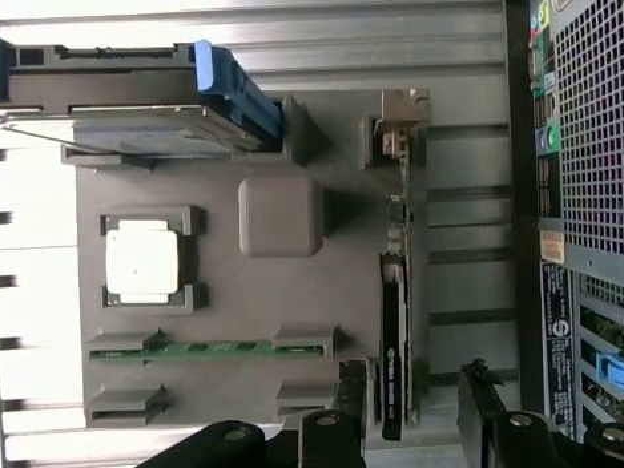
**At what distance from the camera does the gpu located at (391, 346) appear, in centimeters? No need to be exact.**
~26 centimeters

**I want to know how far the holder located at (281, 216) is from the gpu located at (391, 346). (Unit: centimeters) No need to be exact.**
~10 centimeters

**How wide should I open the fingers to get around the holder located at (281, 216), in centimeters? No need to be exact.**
~3 centimeters

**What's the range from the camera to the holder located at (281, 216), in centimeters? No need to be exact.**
~19 centimeters

